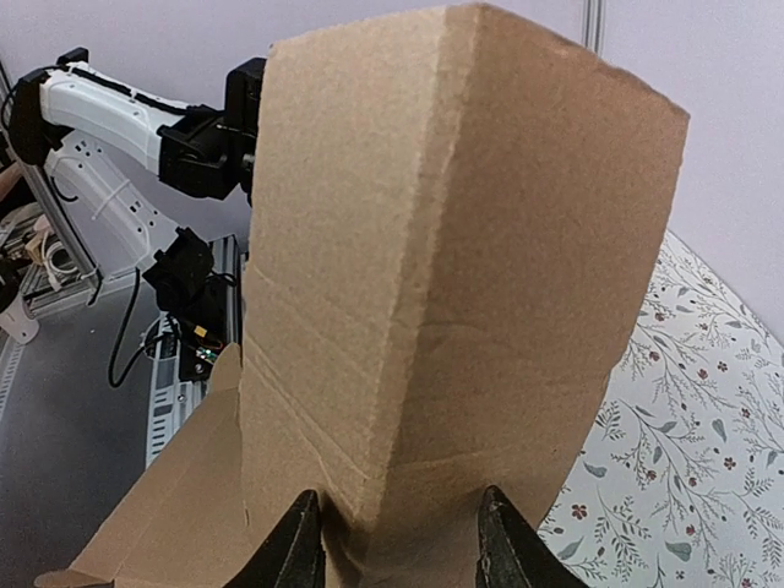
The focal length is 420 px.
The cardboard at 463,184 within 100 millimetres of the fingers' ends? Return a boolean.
true
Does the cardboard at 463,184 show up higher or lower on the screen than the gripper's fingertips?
higher
